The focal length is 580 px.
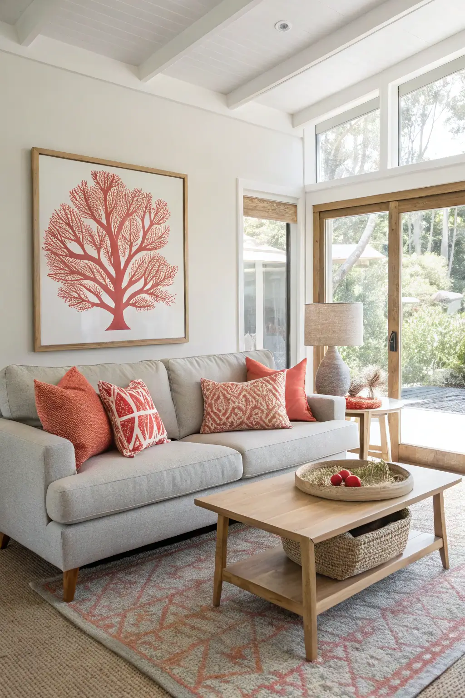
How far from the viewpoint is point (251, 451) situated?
3.06 meters

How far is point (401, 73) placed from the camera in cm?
438

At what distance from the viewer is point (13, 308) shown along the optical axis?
133 inches

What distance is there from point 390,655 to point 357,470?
2.58 ft

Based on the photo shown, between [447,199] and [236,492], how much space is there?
2.91 meters

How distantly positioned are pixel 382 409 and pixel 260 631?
217 cm

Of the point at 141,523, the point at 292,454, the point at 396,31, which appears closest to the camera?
the point at 141,523

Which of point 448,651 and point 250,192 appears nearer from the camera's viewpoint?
point 448,651

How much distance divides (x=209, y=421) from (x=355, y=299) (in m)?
2.06

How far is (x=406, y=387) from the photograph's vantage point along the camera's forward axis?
15.0 feet

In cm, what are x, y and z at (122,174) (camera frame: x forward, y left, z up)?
(385, 73, 115)

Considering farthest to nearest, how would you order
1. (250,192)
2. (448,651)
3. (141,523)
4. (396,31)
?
1. (250,192)
2. (396,31)
3. (141,523)
4. (448,651)

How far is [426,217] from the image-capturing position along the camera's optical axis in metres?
4.38

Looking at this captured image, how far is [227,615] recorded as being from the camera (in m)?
2.21

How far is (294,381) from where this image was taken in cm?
380

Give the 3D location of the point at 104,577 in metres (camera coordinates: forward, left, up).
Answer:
(2.57, 0.56, -1.00)

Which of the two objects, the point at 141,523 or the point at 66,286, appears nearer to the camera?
the point at 141,523

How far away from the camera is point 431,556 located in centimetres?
275

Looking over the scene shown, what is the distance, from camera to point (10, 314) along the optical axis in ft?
11.0

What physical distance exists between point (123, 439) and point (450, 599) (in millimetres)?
1584

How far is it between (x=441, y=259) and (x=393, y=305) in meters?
0.51

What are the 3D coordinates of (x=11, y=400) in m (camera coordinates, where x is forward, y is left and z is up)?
(2.88, 1.09, -0.25)

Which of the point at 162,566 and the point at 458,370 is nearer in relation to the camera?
the point at 162,566
